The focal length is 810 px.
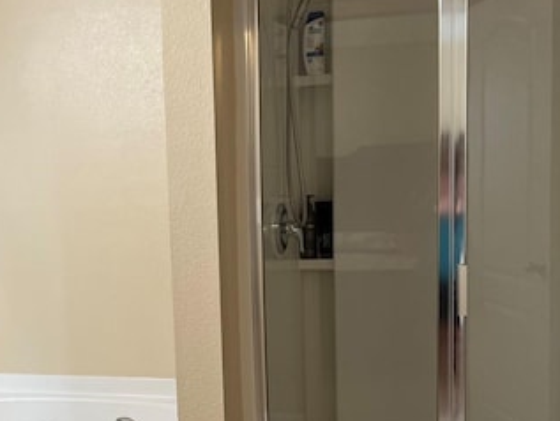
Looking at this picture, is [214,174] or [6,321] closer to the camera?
[214,174]

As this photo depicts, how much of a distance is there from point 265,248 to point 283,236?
205 millimetres

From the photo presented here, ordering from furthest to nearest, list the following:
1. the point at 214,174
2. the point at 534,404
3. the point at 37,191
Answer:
the point at 37,191 > the point at 534,404 > the point at 214,174

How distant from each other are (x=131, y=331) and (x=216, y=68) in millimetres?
1392

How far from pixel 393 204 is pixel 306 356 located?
557 mm

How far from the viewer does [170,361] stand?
9.87 feet

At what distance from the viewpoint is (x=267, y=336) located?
2241 millimetres

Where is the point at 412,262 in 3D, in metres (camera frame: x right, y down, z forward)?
(0.40, 0.16, 2.56)

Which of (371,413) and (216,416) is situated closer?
(216,416)

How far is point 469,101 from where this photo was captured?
2220 millimetres

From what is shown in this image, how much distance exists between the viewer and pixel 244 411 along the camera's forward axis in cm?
212

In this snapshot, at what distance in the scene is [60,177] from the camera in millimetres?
3049

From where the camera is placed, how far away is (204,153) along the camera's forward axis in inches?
75.9

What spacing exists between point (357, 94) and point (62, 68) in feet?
3.69

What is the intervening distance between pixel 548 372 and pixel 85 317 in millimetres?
1641

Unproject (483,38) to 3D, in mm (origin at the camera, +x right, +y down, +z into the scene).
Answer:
(524, -446, 2266)

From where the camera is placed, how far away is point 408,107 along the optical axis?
8.56 feet

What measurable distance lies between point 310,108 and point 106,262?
3.29ft

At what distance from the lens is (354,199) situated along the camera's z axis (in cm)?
267

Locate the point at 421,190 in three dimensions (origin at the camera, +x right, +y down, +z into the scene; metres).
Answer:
(0.41, -0.06, 2.50)

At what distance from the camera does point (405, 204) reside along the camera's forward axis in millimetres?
2550

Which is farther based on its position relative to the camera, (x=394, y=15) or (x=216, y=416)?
(x=394, y=15)

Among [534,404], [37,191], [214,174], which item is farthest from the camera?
[37,191]
